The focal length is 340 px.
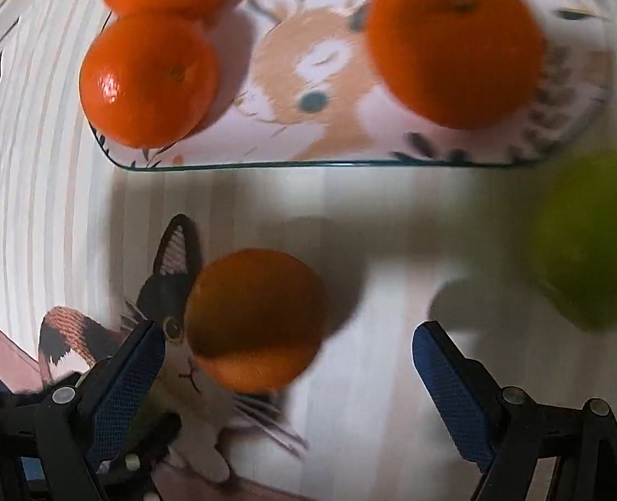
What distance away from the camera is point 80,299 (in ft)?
0.699

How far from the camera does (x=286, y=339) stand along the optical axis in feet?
0.360

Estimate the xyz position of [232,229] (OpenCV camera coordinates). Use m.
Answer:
(-0.037, -0.010, 0.163)

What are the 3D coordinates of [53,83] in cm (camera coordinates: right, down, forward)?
(-24.1, -15.6, 22.7)

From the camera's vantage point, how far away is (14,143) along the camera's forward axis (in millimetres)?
261

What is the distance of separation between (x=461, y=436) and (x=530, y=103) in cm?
11.4

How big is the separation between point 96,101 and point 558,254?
179 millimetres

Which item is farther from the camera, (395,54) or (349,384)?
(349,384)

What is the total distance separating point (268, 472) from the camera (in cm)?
16.5

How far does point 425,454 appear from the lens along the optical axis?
0.136m

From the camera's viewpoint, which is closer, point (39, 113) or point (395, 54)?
point (395, 54)

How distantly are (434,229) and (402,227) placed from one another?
1.3 cm

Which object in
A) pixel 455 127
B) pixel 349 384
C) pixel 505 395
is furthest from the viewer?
pixel 349 384

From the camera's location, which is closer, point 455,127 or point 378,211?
point 455,127

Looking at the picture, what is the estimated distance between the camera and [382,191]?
0.454ft

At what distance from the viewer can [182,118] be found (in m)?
0.132

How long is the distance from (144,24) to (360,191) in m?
0.121

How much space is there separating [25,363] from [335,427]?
0.347 meters

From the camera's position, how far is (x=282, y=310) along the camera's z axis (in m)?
0.110

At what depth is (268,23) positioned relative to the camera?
0.469 ft

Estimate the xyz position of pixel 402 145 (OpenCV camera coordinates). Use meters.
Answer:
(0.033, -0.037, 0.113)

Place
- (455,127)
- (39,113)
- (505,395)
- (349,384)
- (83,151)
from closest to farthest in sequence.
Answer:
(505,395), (455,127), (349,384), (83,151), (39,113)

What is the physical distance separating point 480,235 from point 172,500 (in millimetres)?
274
